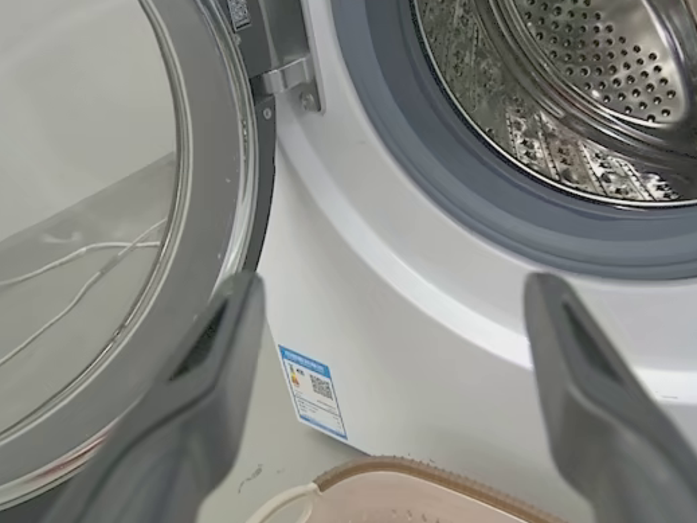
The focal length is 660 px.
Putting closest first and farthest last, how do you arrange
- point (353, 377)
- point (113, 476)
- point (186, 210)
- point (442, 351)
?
point (113, 476) → point (186, 210) → point (442, 351) → point (353, 377)

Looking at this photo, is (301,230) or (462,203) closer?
(462,203)

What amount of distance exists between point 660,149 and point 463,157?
36.3 cm

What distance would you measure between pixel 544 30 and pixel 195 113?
482 millimetres

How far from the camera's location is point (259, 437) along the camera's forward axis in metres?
0.780

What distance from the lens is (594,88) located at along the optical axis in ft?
2.460

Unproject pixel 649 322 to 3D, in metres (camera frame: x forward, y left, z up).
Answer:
(0.421, -0.193, -0.039)

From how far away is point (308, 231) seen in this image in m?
0.557

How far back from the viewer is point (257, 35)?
1.475 feet

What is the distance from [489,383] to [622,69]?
0.417 m

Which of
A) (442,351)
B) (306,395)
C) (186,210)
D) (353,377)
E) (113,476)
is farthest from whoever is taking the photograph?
(306,395)

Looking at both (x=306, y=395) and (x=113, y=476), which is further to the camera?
(x=306, y=395)

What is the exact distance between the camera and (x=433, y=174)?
1.556 ft

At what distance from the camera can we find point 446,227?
0.488m

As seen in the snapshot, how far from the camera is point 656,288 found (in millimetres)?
407

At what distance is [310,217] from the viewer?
1.783ft

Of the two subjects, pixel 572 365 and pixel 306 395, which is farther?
pixel 306 395

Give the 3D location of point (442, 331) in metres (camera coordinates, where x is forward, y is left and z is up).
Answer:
(0.518, -0.072, -0.054)

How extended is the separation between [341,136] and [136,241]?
16.7 cm

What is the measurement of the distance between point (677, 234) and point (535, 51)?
0.453 meters

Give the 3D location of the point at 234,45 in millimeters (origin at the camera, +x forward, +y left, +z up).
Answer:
(434, 75, 140)

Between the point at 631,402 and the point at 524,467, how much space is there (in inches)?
19.72

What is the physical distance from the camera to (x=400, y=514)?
0.551 metres
